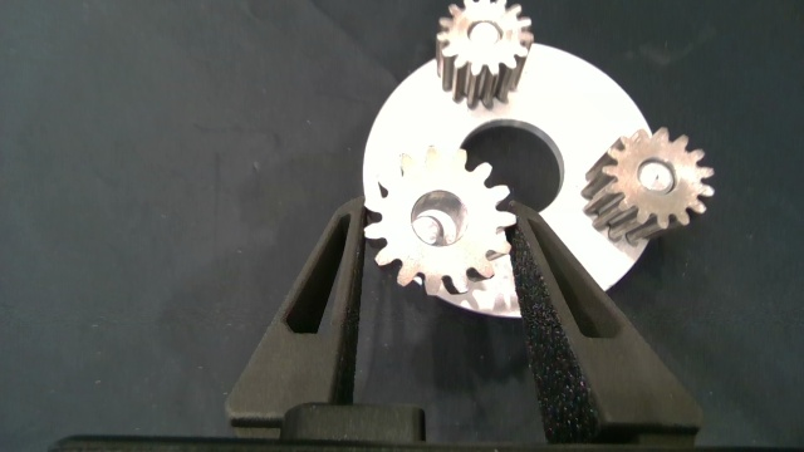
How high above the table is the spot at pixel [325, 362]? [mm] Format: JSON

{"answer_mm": 122}

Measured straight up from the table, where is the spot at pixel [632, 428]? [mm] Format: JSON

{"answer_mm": 124}

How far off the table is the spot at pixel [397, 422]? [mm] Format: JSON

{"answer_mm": 129}

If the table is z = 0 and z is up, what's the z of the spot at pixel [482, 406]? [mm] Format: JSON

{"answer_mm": 0}

